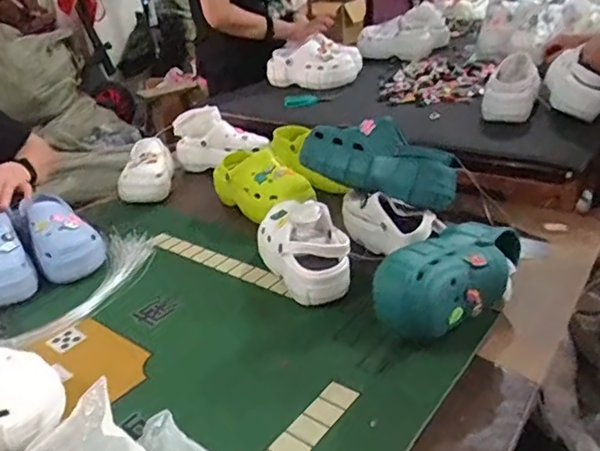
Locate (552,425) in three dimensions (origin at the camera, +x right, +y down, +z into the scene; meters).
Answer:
(0.399, 0.315, 0.845)

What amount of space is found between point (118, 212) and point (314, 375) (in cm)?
68.3

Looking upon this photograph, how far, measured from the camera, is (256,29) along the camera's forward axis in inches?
64.41

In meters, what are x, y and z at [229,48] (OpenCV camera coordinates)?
(-0.222, -0.561, 1.694)

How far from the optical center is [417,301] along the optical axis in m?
0.644

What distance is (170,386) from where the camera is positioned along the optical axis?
723mm

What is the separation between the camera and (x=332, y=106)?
1549 millimetres

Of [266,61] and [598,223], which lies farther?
[266,61]

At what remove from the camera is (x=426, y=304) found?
0.646 m

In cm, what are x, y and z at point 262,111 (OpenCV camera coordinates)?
(-12.6, -38.0, 178.6)

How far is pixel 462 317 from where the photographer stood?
659 mm

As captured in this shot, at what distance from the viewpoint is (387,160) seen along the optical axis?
878 mm

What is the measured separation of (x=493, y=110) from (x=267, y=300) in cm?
76.6

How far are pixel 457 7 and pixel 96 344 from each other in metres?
2.407

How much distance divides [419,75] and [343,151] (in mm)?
772

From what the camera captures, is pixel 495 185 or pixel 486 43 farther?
pixel 486 43

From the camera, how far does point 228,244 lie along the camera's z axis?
3.474ft

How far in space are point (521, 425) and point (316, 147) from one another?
527 mm

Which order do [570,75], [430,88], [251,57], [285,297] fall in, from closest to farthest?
[285,297]
[570,75]
[430,88]
[251,57]

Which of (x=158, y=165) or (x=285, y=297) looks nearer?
(x=285, y=297)

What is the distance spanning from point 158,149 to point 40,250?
1.478 feet

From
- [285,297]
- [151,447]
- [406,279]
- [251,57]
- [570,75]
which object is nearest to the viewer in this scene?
[151,447]

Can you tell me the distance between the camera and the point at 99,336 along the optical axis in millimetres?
780
